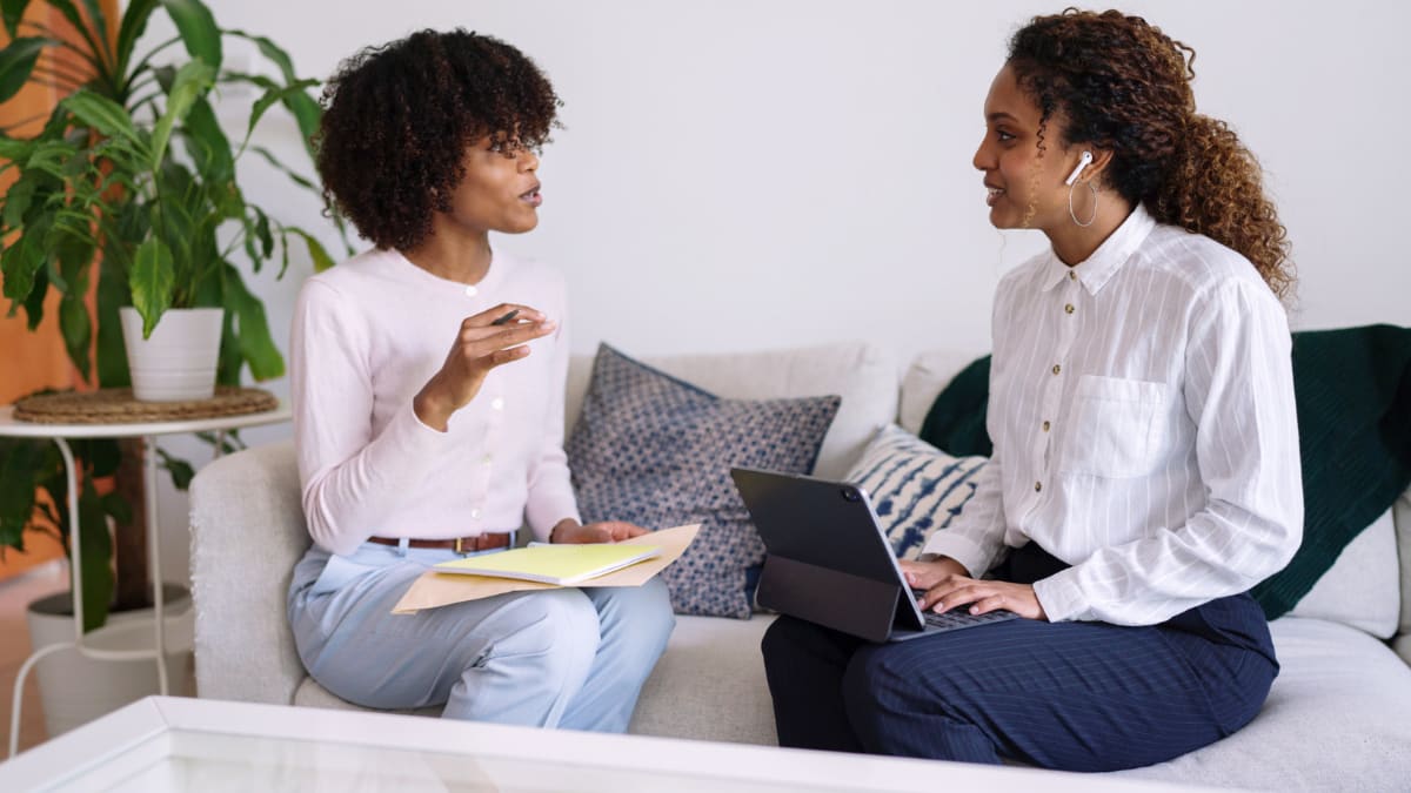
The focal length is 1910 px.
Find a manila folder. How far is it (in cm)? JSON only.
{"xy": [494, 586], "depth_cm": 198.5}
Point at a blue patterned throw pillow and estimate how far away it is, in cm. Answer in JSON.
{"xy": [686, 469], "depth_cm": 248.6}
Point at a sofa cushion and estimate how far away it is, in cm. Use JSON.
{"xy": [786, 381], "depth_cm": 257.8}
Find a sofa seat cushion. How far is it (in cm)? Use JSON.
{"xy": [679, 687], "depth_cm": 214.4}
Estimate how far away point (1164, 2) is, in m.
2.586
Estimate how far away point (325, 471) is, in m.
2.136
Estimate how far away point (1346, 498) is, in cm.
226.5
